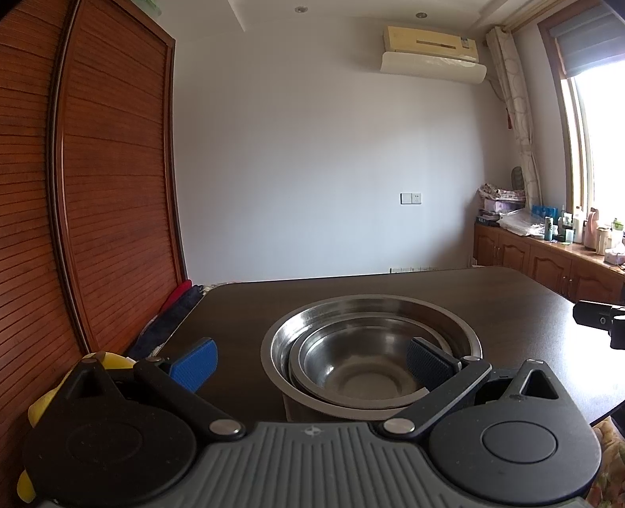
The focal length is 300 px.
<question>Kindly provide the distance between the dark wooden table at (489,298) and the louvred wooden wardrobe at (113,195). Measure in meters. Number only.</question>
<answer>1.067</answer>
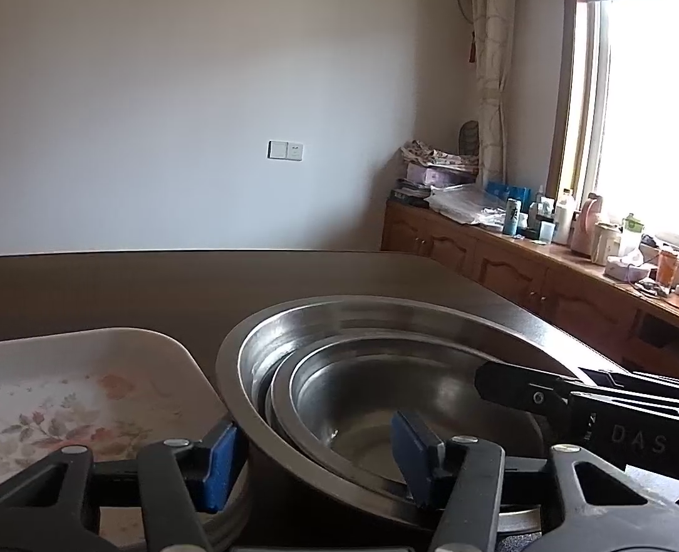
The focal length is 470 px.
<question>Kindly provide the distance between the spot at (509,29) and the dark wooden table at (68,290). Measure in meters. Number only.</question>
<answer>2.248</answer>
